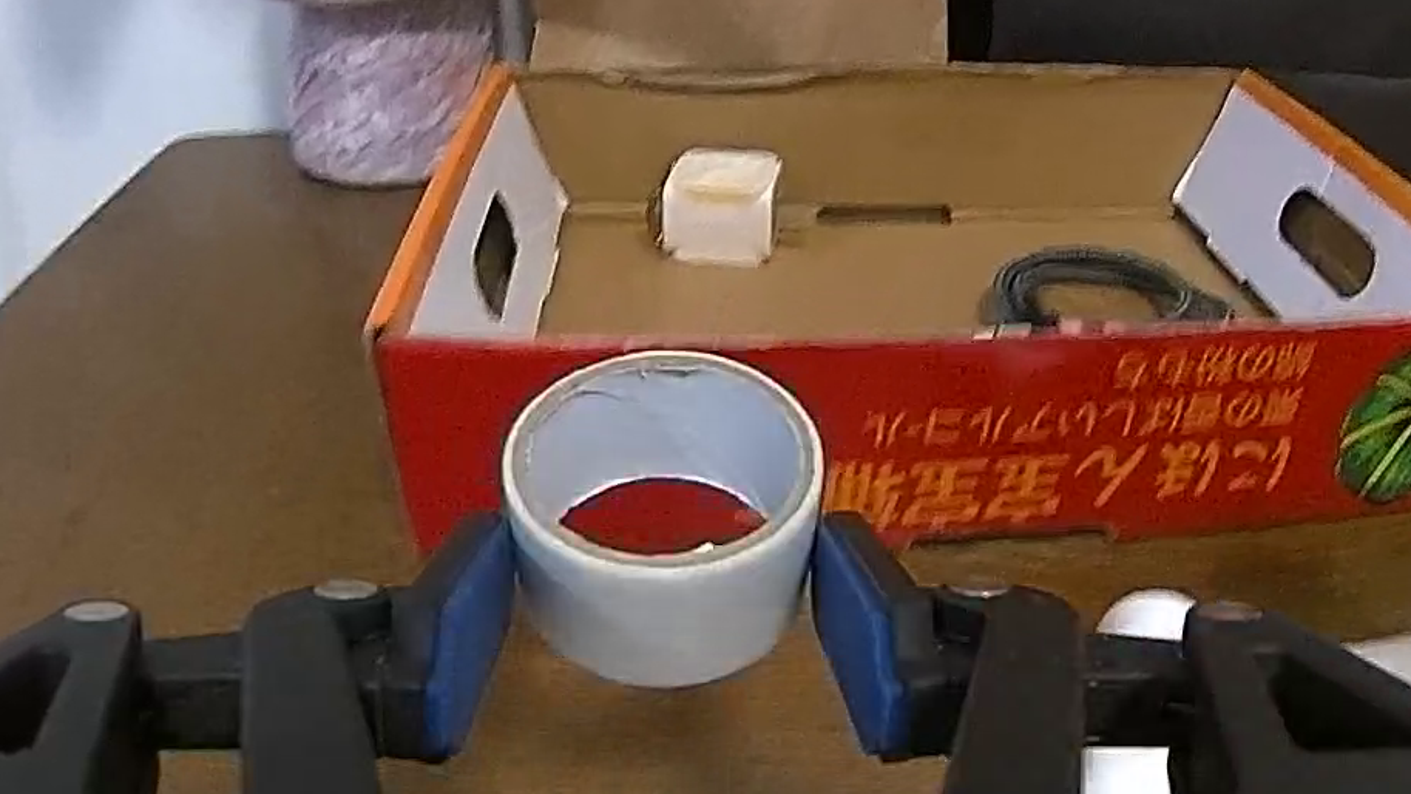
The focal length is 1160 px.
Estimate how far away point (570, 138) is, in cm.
48.0
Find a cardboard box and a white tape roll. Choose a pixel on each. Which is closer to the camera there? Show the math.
Cardboard box: pixel (1346, 399), depth ≈ 27.3 cm
White tape roll: pixel (652, 623), depth ≈ 13.5 cm
Depths: 13.5 < 27.3
Answer: white tape roll
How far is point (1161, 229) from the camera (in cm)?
47.8
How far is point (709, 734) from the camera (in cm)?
24.4
